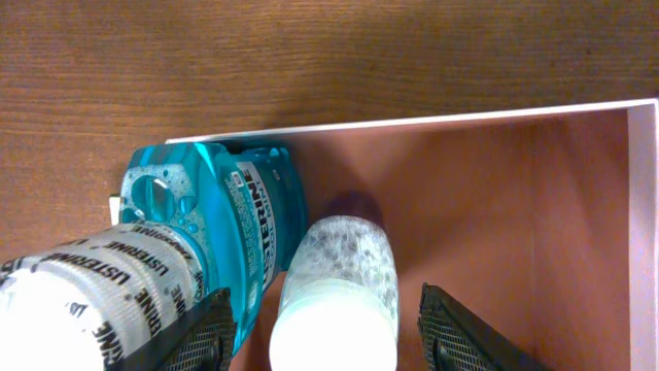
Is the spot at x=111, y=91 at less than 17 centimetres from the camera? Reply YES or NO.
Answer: NO
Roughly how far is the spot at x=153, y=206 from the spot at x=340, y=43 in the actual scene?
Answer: 16.9 centimetres
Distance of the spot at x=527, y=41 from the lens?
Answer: 20.8 centimetres
